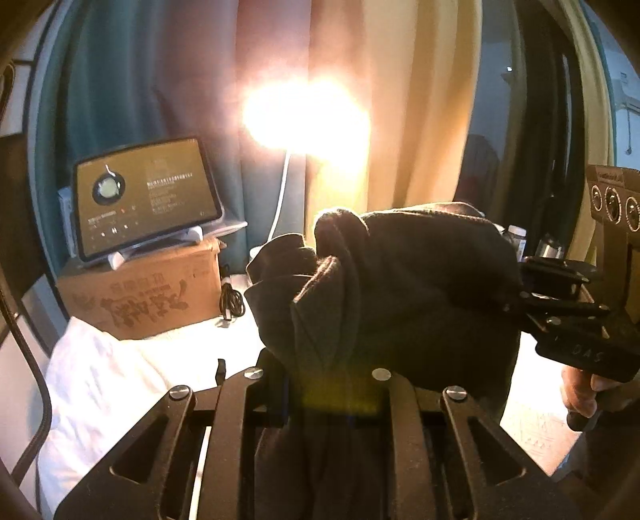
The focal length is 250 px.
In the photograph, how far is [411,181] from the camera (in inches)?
19.96

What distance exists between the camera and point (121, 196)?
0.861 feet

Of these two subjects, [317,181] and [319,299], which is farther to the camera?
[317,181]

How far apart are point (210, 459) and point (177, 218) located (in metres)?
0.347

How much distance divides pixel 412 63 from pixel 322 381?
0.549 meters

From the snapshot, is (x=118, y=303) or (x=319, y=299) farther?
(x=118, y=303)

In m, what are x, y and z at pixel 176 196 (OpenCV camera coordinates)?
(-0.213, -0.103, 0.318)

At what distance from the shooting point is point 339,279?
100 mm

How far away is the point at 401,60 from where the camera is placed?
325mm

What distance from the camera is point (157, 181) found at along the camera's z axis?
0.986 ft

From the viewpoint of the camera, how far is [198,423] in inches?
2.46

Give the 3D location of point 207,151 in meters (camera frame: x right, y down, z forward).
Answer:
(-0.188, -0.192, 0.356)

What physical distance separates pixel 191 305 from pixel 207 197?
0.559ft

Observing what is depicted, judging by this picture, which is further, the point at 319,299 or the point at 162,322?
the point at 162,322

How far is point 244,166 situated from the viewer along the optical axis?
0.383 meters

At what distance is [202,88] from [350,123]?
0.255 m

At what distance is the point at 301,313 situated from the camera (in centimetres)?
8.7

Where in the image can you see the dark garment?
[400, 288]
